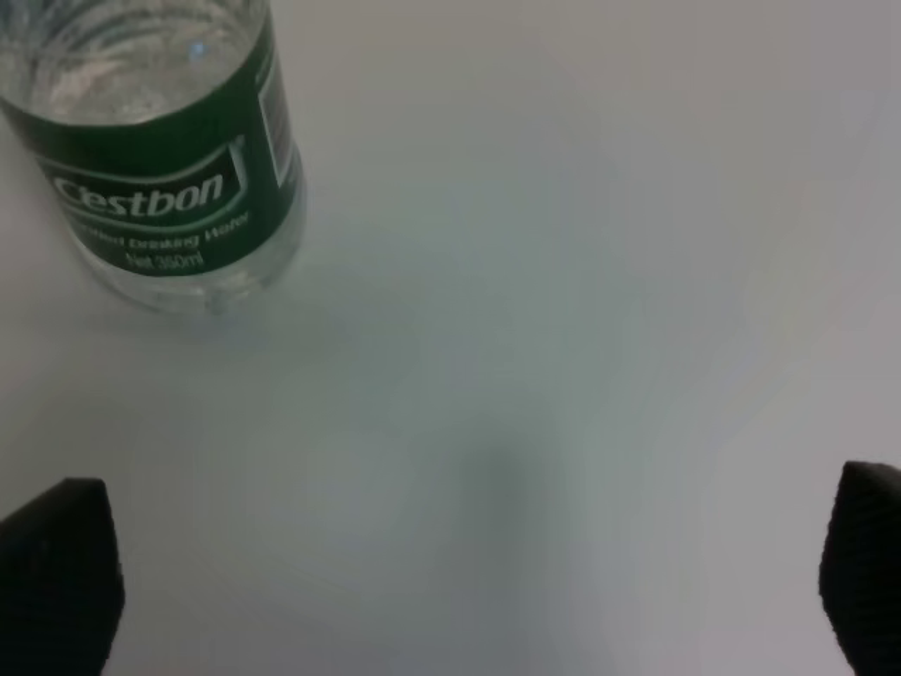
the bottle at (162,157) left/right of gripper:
left
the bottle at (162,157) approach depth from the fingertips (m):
0.058
